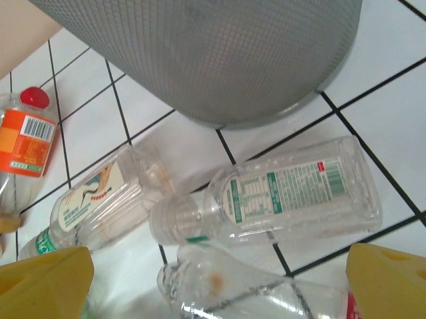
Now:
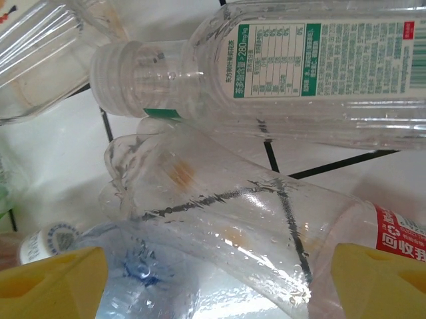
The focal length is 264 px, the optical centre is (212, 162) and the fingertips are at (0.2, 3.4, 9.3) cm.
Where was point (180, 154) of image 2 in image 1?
[208, 268]
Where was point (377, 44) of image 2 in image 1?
[307, 177]
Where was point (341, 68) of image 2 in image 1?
[292, 194]
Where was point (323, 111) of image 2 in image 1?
[289, 221]
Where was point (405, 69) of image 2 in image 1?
[327, 187]
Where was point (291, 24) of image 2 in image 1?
[258, 175]
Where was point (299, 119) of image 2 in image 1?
[278, 229]
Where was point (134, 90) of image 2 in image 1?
[177, 227]
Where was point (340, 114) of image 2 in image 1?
[300, 221]
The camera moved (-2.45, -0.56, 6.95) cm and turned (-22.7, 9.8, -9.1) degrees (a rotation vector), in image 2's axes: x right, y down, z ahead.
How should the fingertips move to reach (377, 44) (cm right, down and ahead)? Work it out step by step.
In image 1: (307, 177)
Lens distortion: small
Corrected for the turn = (307, 177) rotated by (22.7, -9.8, 9.1) degrees = (266, 83)
Parallax in x = 266 - 377 = -111 px
Pixels from centre = 266 - 212 = 54 px
Depth = (focal length * move right - pixels from centre * move ahead) / parallax = (264 * (-2.45) - 54 * 6.95) / (-111) = (-646.8 - 375.3) / (-111) = -1022.1 / (-111) = 9.2 cm
Right of the camera = (x - centre x) * depth / focal length = (377 - 212) * 9.2 / 264 = 5.7 cm
Down from the camera = (y - centre y) * depth / focal length = (44 - 162) * 9.2 / 264 = -4.1 cm
From the fingertips = (right, down, depth) - fingertips = (5.7, -4.1, 9.2) - (0.2, 3.4, 9.3) = (5.5, -7.5, -0.1) cm
Between the fingers? no
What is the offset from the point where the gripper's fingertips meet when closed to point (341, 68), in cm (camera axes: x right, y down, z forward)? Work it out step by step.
In image 1: (292, 194)
Lens distortion: small
Corrected for the turn = (292, 194) rotated by (22.7, -9.8, 9.1) degrees = (248, 97)
Parallax in x = 248 - 341 = -93 px
Pixels from centre = 248 - 212 = 36 px
Depth = (focal length * move right - pixels from centre * move ahead) / parallax = (264 * (-2.45) - 36 * 6.95) / (-93) = (-646.8 - 250.2) / (-93) = -897 / (-93) = 9.6 cm
Right of the camera = (x - centre x) * depth / focal length = (341 - 212) * 9.6 / 264 = 4.7 cm
Down from the camera = (y - centre y) * depth / focal length = (68 - 162) * 9.6 / 264 = -3.4 cm
From the fingertips = (right, down, depth) - fingertips = (4.7, -3.4, 9.6) - (0.2, 3.4, 9.3) = (4.5, -6.8, 0.3) cm
Between the fingers? no
